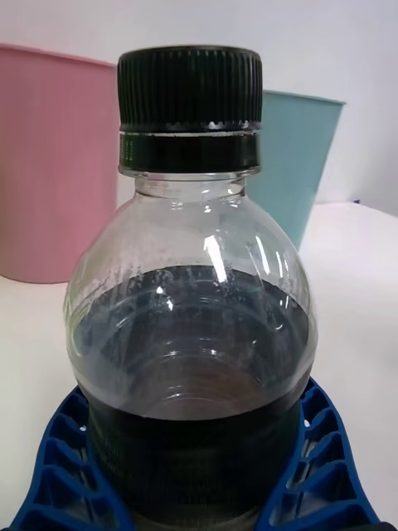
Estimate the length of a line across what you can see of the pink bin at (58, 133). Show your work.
Physical size ≈ 21.5 cm
Opposite edges: (59, 56), (59, 281)
Apparent size = 281 − 56 = 225 px
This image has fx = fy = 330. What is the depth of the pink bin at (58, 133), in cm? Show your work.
Distance from the camera = focal length × physical size ÷ apparent size = 330 × 21.5 ÷ 225 = 31.5 cm
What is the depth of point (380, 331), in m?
0.356
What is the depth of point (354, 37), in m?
0.631
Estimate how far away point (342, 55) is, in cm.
63.5
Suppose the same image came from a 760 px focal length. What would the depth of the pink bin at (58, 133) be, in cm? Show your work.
Distance from the camera = focal length × physical size ÷ apparent size = 760 × 21.5 ÷ 225 = 72.6 cm
